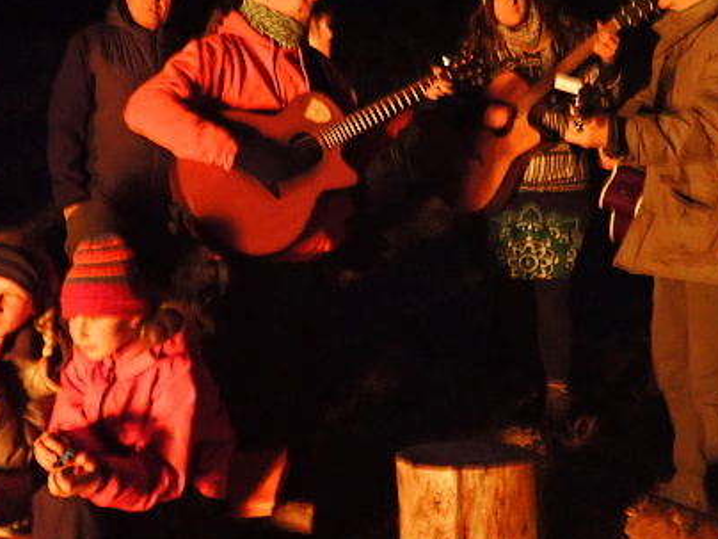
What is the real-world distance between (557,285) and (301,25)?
4.78ft

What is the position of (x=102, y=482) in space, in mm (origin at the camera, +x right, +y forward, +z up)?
(-666, 3094, -552)

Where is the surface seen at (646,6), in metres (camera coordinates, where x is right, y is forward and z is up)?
(0.92, 3.79, 0.84)

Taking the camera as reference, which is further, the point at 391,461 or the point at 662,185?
the point at 391,461

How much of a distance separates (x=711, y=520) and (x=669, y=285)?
2.32ft

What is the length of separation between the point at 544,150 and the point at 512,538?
1.62 meters

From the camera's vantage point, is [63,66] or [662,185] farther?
[63,66]

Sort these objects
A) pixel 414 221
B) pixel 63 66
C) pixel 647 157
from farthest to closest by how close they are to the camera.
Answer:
pixel 414 221 → pixel 63 66 → pixel 647 157

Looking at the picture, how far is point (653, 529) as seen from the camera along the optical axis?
370 centimetres

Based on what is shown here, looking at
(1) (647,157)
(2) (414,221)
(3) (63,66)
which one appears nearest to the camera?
(1) (647,157)

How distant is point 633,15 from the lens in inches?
151

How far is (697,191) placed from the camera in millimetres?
3385

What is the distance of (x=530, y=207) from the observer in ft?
14.8

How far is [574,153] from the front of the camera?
4.48m

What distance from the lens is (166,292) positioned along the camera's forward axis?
4275mm

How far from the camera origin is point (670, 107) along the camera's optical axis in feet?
11.4

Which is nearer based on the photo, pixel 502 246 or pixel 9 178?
pixel 502 246

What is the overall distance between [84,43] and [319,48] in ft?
2.97

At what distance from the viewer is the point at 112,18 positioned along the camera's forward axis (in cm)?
445

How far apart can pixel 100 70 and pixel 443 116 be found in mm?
1306

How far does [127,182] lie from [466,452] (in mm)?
1745

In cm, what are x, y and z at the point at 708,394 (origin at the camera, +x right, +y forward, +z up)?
(104, 358, -37)

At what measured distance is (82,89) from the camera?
4416 mm
